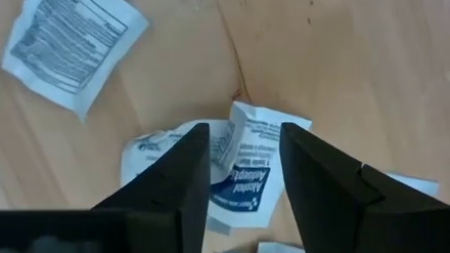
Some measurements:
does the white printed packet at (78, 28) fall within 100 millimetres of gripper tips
Yes.
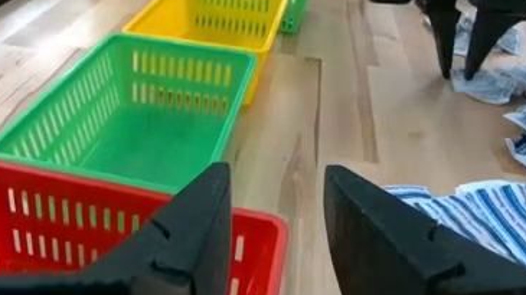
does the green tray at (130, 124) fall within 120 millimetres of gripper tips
No.
